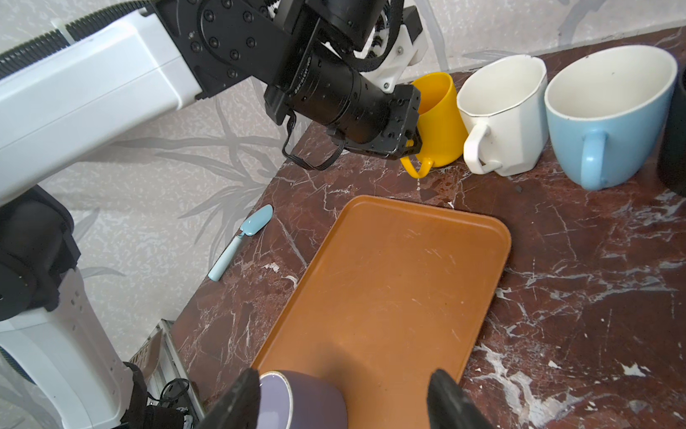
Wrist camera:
Is the spot at pixel x=540, y=370 less than 10 centimeters away from where the picture was taken?
(A) No (B) Yes
(A)
Is the spot at pixel x=14, y=422 less than 100 centimeters away from where the picture was taken?
(A) No (B) Yes
(B)
Is the spot at pixel x=366, y=106 less than 10 centimeters away from where the picture was taken?
(A) No (B) Yes
(A)
Is the spot at pixel x=604, y=405 less than 10 centimeters away from where the picture was taken?
(A) Yes (B) No
(B)
